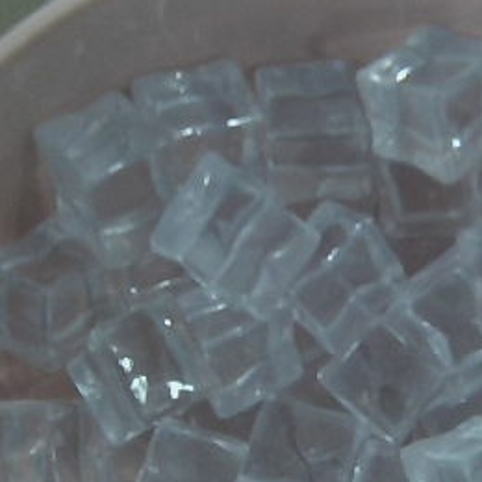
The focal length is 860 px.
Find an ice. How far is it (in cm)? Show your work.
Position in the image: (440, 106)
Opposite edges: (424, 28), (461, 177)
Size in pixels = √((461 - 424)² + (177 - 28)²) = 154 px
Actual size ≈ 3.1 cm
Depth = focal length · actual size / size in pixels = 860 · 3.1 / 154 = 17.3 cm
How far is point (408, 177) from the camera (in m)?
0.182
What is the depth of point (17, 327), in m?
0.179
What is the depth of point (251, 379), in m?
0.188
